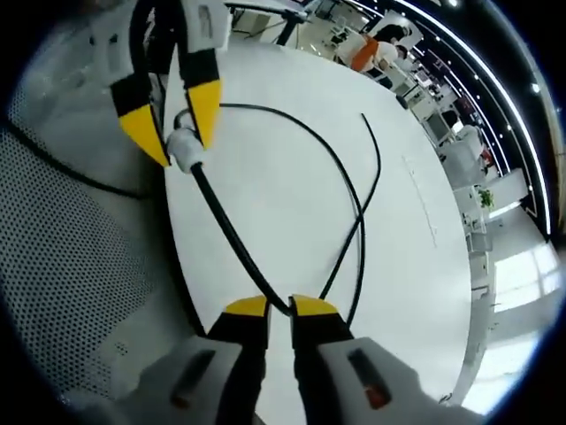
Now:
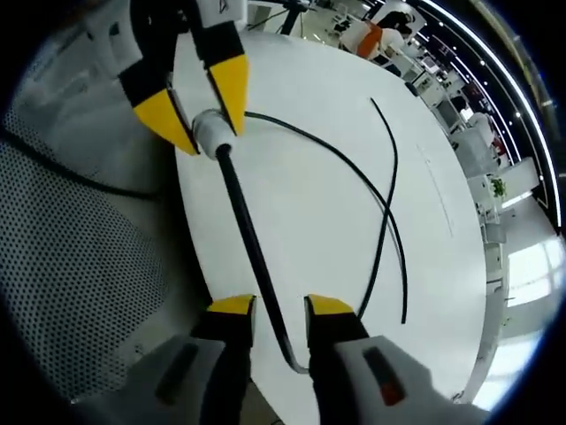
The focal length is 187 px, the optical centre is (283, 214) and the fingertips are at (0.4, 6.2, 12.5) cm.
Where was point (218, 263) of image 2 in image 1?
[199, 266]
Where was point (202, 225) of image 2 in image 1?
[183, 230]
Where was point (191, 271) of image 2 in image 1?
[173, 272]
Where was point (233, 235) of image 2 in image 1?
[215, 242]
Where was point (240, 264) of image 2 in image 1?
[219, 269]
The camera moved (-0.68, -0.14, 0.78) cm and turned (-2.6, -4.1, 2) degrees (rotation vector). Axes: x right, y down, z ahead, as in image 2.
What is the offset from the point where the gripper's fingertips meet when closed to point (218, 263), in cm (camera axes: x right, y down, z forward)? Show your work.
Match in image 1: (199, 266)
Lens distortion: small
Without the rotation = (199, 266) rotated by (2.6, 4.1, -2) degrees = (217, 258)
Disparity in y = 258 - 263 = -5 px, too small to triangulate
Estimated depth ~ 16.7 cm
Right of the camera ~ -6.2 cm
Down from the camera ~ 4.6 cm
Offset = (right, down, depth) - fingertips = (-6.2, 4.6, 16.7) - (0.4, 6.2, 12.5) = (-6.6, -1.6, 4.2) cm
Would the fingertips close on that exact spot? no
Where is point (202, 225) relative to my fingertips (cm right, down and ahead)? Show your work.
Match in image 1: (183, 230)
Lens distortion: small
Without the rotation = (183, 230) rotated by (2.6, 4.1, -2) degrees = (200, 224)
Disparity in x = 200 - 202 = -2 px, too small to triangulate
Estimated depth ~ 17.1 cm
Right of the camera ~ -8.0 cm
Down from the camera ~ 1.0 cm
Offset = (right, down, depth) - fingertips = (-8.0, 1.0, 17.1) - (0.4, 6.2, 12.5) = (-8.4, -5.2, 4.6) cm
Would the fingertips close on that exact spot? no
